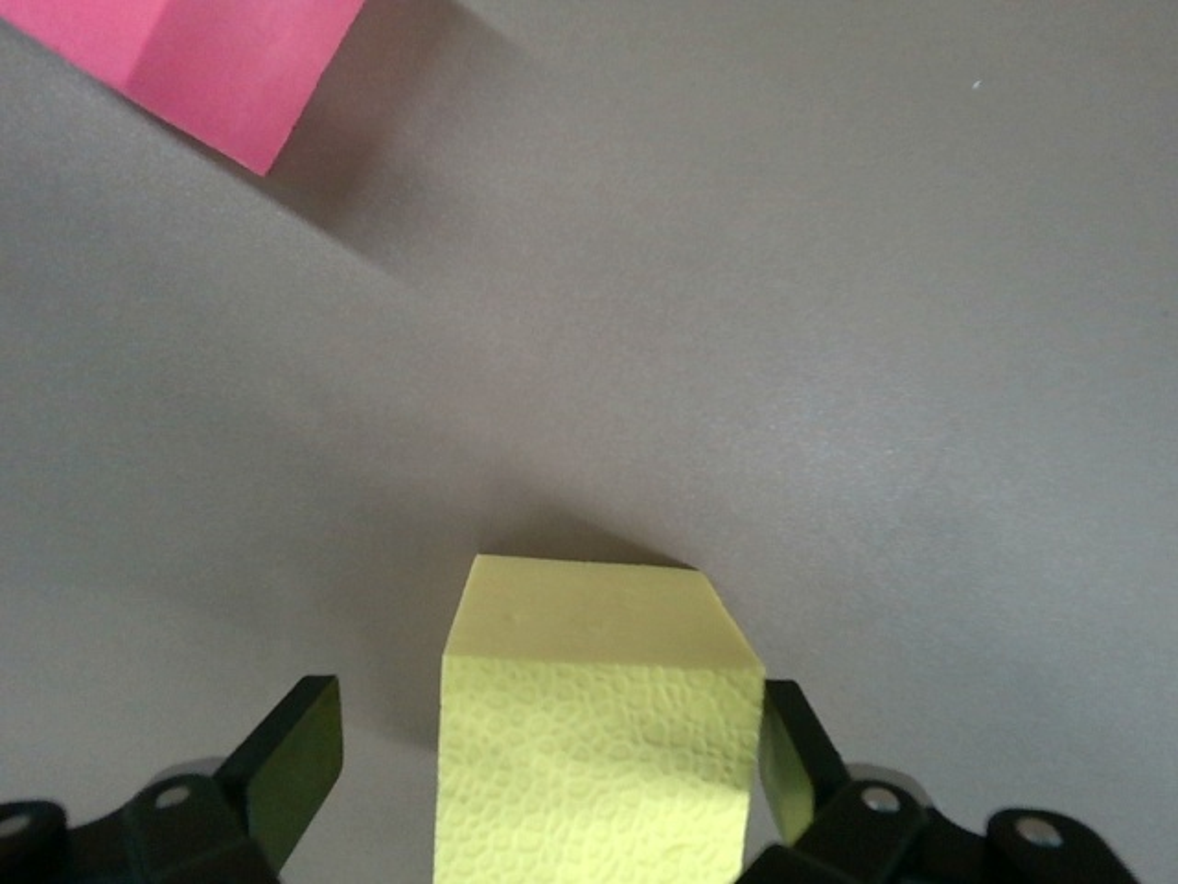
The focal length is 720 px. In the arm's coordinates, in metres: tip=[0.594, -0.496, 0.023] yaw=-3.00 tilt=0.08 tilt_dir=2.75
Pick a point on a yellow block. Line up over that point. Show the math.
Yellow block: pixel (599, 728)
Going straight down, the gripper lands at: (550, 719)
Offset right in the picture ~ 0.009 m
Offset up in the picture ~ 0.016 m
Picture right, in the arm's axes = (cos(yaw), sin(yaw)) = (cos(-3.00), sin(-3.00)) = (-0.990, -0.141)
Picture up, in the arm's axes = (-sin(yaw), cos(yaw)) = (0.141, -0.990)
Move = offset right * picture right + offset up * picture up = 0.009 * (-0.990, -0.141) + 0.016 * (0.141, -0.990) = (-0.007, -0.017) m
Target = tip + move = (0.594, -0.496) + (-0.007, -0.017) = (0.587, -0.513) m
Distance to move = sqrt((-0.007)**2 + (-0.017)**2) = 0.018 m
Already lined up (within 0.02 m)? 0.018 < 0.02, so yes
